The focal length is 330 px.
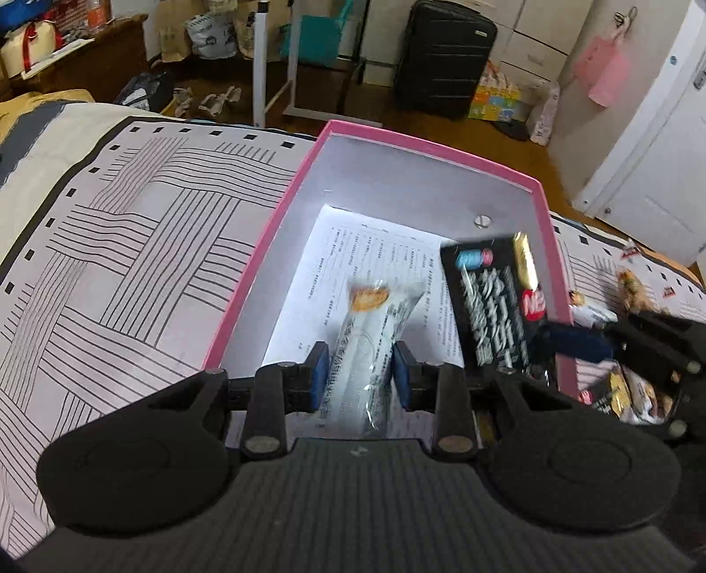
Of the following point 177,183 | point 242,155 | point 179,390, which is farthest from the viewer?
point 242,155

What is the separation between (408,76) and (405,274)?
124.8 centimetres

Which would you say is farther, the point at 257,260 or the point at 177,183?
the point at 177,183

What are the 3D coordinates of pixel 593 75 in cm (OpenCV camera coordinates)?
(97.2, -81.4, 90.0)

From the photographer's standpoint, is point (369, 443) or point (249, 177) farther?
point (249, 177)

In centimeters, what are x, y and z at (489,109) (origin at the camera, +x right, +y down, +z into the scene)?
(65.5, -81.1, 139.4)

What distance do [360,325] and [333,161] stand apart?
19.7 centimetres

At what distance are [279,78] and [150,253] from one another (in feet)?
3.67

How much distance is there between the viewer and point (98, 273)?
0.853 feet

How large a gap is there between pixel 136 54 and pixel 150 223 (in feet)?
2.99

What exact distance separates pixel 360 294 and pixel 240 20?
4.513ft

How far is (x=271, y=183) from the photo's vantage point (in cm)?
36.0

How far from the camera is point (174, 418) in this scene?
0.06 m

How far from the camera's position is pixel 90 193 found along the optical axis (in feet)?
1.05

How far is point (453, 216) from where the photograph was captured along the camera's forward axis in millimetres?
329

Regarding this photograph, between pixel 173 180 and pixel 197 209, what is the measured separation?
70mm

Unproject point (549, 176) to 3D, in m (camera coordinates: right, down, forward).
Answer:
(0.891, -0.444, 1.290)

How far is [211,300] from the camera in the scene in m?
0.27

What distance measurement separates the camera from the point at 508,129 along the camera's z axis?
1.43 metres

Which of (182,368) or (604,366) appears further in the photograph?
(604,366)

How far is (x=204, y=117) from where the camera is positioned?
108.8 centimetres

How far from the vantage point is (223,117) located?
3.611 ft

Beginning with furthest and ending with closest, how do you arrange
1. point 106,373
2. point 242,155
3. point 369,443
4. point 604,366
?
point 242,155
point 604,366
point 106,373
point 369,443
